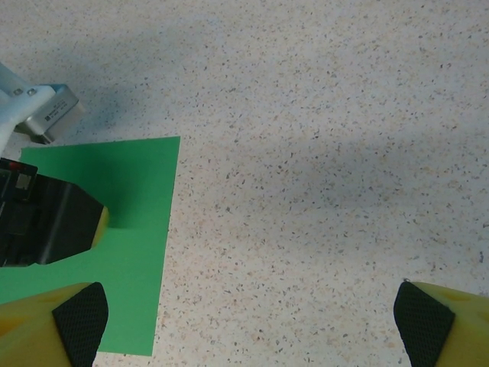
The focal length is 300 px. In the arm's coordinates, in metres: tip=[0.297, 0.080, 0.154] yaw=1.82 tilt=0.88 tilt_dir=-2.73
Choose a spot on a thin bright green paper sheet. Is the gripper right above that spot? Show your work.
Thin bright green paper sheet: pixel (127, 175)
Spot straight below the gripper: (288, 307)
Offset right in the picture ≈ -0.152 m
Offset up in the picture ≈ 0.125 m
Picture right, in the arm's axes = (cos(yaw), sin(yaw)) = (cos(1.82), sin(1.82)) = (-0.247, 0.969)
Picture up, in the arm's axes = (-sin(yaw), cos(yaw)) = (-0.969, -0.247)
Move = offset right * picture right + offset up * picture up = -0.152 * (-0.247, 0.969) + 0.125 * (-0.969, -0.247) = (-0.084, -0.178) m
Target = tip + move = (0.297, 0.080) + (-0.084, -0.178) = (0.213, -0.098) m
Length of the move = sqrt((-0.084)^2 + (-0.178)^2) = 0.197 m
Lined up (within 0.02 m)? 0.197 >= 0.02, so no
